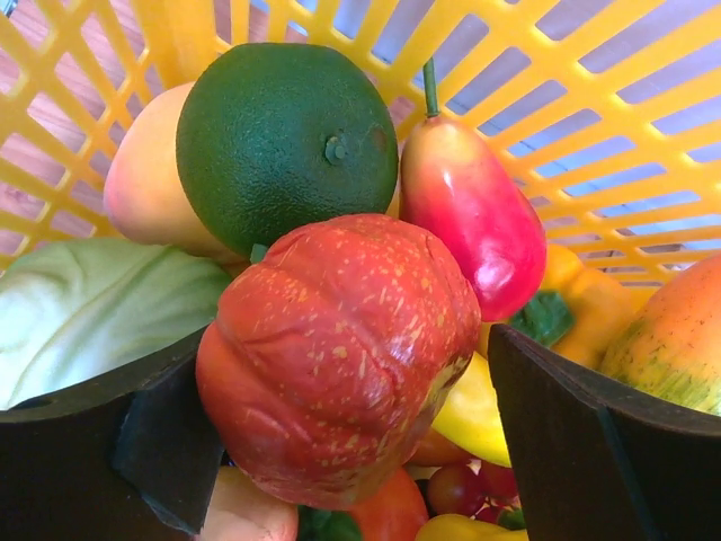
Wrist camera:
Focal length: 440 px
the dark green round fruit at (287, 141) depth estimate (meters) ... 0.122
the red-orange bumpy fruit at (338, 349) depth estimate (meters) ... 0.088
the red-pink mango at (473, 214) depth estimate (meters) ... 0.150
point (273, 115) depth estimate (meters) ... 0.120
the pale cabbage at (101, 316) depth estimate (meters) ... 0.117
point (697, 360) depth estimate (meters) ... 0.131
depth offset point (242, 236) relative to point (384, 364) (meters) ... 0.042
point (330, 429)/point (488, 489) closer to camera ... point (330, 429)
